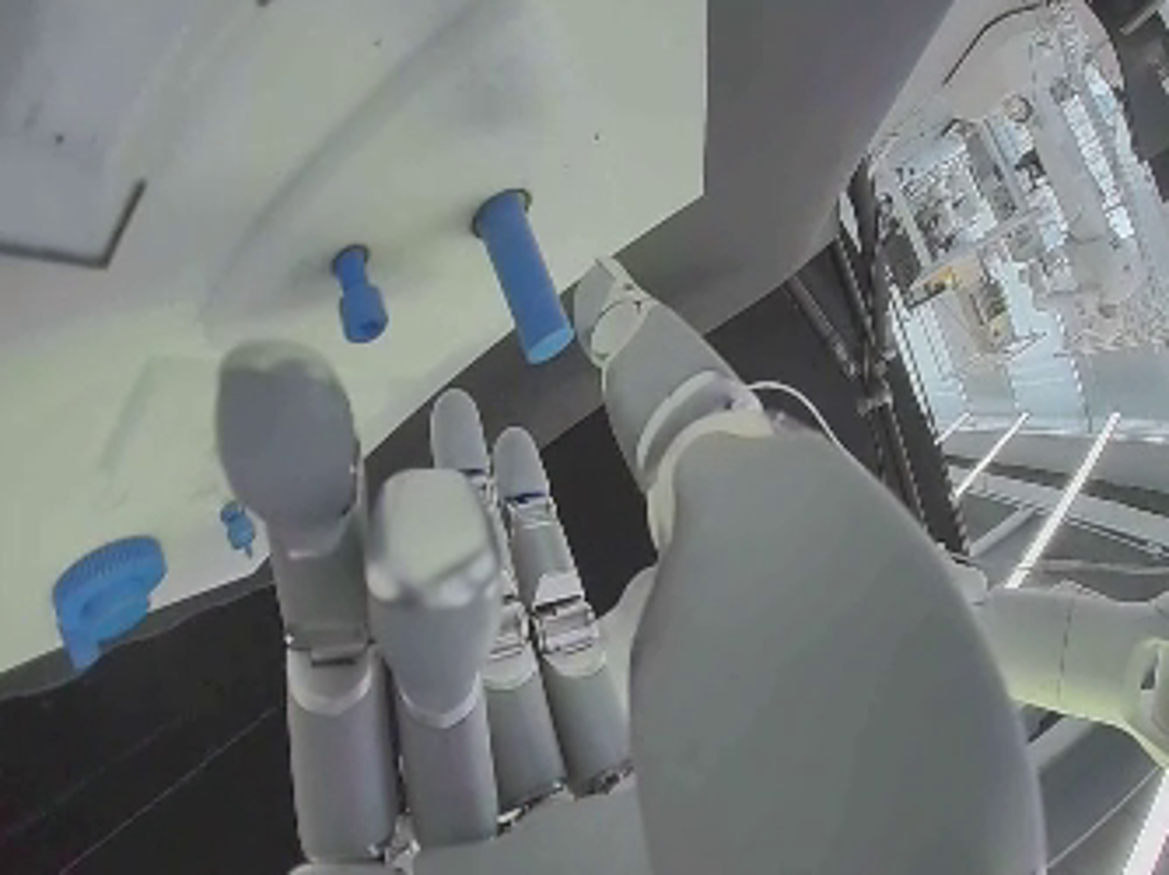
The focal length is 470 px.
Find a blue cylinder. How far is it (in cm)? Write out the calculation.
Position in the image: (498, 222)
Edge pixels: (496, 198), (550, 357)
Size in the image = sqrt((550 - 496)**2 + (357 - 198)**2) = 168 px
True size ~ 4.5 cm
Distance from the camera = focal length * true size / size in the image = 470 * 4.5 / 168 = 12.6 cm
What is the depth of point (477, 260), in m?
0.158
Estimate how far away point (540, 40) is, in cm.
9.1
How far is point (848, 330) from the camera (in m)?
0.684
